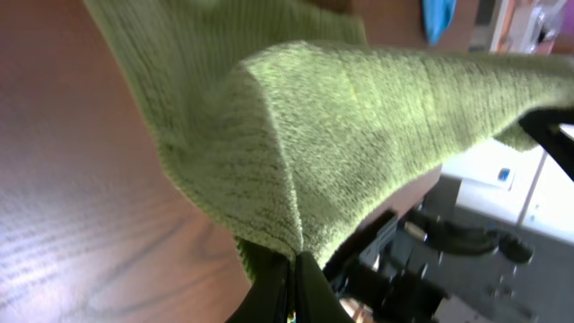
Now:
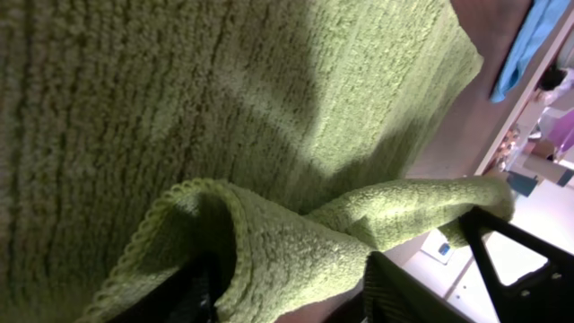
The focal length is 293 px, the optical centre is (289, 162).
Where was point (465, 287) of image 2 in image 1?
[537, 206]
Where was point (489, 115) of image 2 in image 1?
[443, 50]
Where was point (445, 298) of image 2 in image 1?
[518, 223]
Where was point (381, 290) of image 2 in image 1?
on the gripper
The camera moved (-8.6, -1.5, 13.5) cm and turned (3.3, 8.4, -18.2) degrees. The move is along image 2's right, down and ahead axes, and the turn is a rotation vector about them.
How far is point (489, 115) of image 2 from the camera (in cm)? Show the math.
Same point in image 1: (443, 50)
Lens distortion: small
Corrected for the turn = (443, 50) rotated by (-3.3, -8.4, 18.2) degrees = (412, 118)
Shift in x = 412 - 489 = -77 px
Pixels from centre = 412 - 289 = 123 px
Depth = (focal length × move right - pixels from centre × move ahead) / shift = (293 × (-8.6) - 123 × 13.5) / (-77) = (-2519.8 - 1660.5) / (-77) = -4180.3 / (-77) = 54.3 cm
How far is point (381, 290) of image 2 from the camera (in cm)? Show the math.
Same point in image 1: it moves with the camera, so can't triangulate
Estimated depth ≈ 7.8 cm
